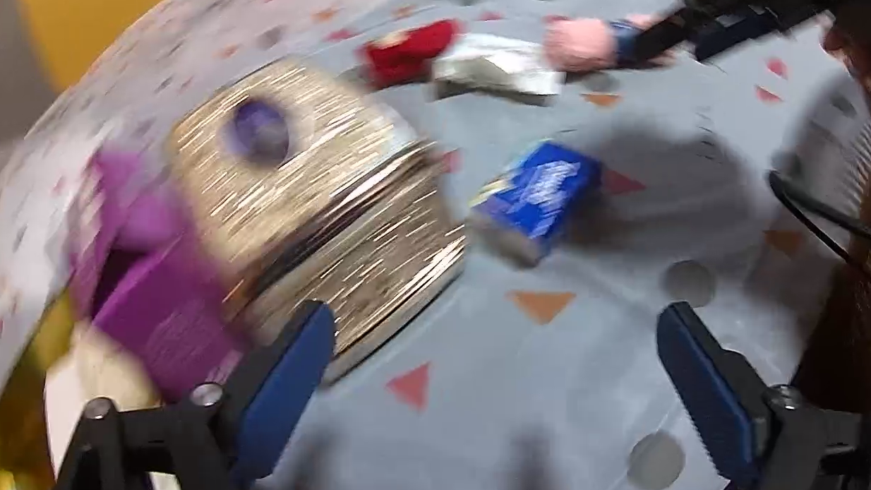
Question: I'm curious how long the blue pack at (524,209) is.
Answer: Maybe 77 mm.

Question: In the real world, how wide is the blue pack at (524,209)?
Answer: Roughly 50 mm.

